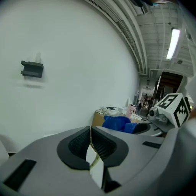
Give me the range from the camera to pixel (43, 130). [cm] Answer in a sentence.
Answer: From the lens, pixel (43, 130) is about 38.3 cm away.
Which would the camera see as farther away: the cloth near (117, 123) or pixel (100, 145)? Answer in a sentence.
Answer: Looking at the cloth near (117, 123) and pixel (100, 145), the one further back is the cloth near (117, 123).
What depth would a depth sensor at the camera report for pixel (77, 79)? [cm] Answer in a sentence.
Answer: The image puts pixel (77, 79) at a depth of 56.6 cm.
Pixel (138, 65) — depth? [cm] Answer in a sentence.
Answer: The estimated depth of pixel (138, 65) from the camera is 214.5 cm.
In this picture, how far from the camera is pixel (112, 111)? [cm] Answer in a sentence.
Answer: Pixel (112, 111) appears at a camera distance of 97.5 cm.
How long would a straight line from the cloth near (117, 123) to pixel (137, 72) be? [cm] Answer in a sentence.
Answer: From the cloth near (117, 123) to pixel (137, 72) it is 345.0 cm.
Pixel (137, 72) is how far from the camera? [cm] Answer in a sentence.
Answer: Pixel (137, 72) sits 258.2 cm from the camera.
